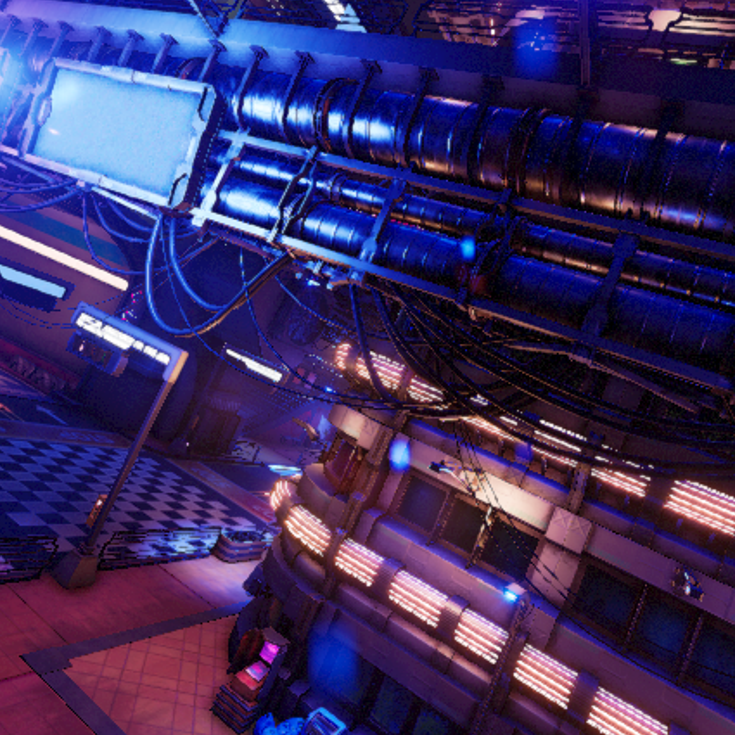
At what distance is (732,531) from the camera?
35.0ft

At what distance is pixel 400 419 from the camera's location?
15210mm

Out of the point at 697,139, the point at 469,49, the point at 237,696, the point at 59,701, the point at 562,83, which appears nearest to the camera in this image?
the point at 697,139

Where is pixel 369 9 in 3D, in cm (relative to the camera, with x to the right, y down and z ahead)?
(44, -3873, 5800)

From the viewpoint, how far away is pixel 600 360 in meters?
9.29

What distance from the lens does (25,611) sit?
15514mm

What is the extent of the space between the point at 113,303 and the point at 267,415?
59.1ft

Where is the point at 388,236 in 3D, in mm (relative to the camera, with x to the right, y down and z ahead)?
(518, -2892, 11924)

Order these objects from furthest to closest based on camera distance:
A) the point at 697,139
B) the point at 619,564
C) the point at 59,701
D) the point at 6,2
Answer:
1. the point at 6,2
2. the point at 59,701
3. the point at 619,564
4. the point at 697,139

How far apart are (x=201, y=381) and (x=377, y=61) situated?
31.1 meters

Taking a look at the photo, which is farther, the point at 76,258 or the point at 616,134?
the point at 76,258

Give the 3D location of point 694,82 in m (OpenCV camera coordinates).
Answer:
(5.54, -4.84, 8.46)

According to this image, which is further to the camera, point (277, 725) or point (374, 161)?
point (277, 725)

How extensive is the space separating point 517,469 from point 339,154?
8.85 meters

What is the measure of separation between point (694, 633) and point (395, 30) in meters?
67.5

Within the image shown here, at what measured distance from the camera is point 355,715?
14.2 m

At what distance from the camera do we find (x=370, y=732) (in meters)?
14.2

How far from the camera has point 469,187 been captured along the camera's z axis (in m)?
10.9

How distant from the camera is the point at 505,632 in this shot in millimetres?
12458

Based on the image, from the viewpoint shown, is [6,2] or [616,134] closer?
[616,134]

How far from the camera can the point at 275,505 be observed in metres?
16.8

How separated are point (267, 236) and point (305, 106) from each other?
3184 millimetres

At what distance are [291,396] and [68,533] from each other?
121ft
